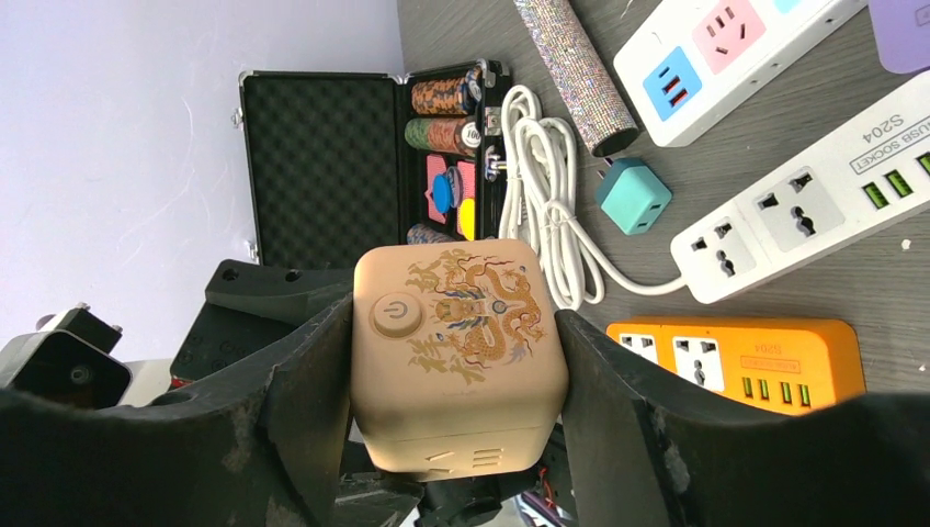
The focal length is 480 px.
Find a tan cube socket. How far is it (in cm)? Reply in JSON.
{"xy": [460, 372], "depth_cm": 11.8}
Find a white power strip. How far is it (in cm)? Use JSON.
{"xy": [709, 48], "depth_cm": 27.4}
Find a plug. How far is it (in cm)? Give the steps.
Position in the image: (634, 197)
Opposite edges: (608, 170), (655, 220)
Span in pixels = √((655 − 608)² + (220 − 170)²) = 69 px
Actual span ≈ 5.1 cm
Distance = focal length × actual span / span in pixels = 480 × 5.1 / 69 = 35.5 cm
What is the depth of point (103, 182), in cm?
59.1
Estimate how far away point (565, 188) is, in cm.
41.2
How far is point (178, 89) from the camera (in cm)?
62.2
